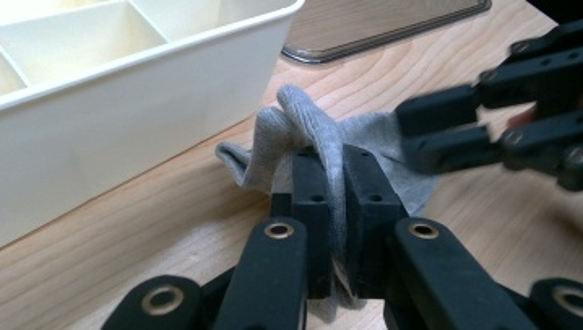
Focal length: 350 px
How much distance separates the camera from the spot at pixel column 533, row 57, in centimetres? 17.3 centimetres
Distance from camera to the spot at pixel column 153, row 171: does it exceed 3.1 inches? yes
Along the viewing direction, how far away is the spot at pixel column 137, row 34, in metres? 0.171 metres
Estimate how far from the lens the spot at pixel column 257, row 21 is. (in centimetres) 13.3 centimetres
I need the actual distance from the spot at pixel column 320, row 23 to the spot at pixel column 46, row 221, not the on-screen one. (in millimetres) 230 millimetres
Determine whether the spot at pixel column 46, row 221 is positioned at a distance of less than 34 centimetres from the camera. yes
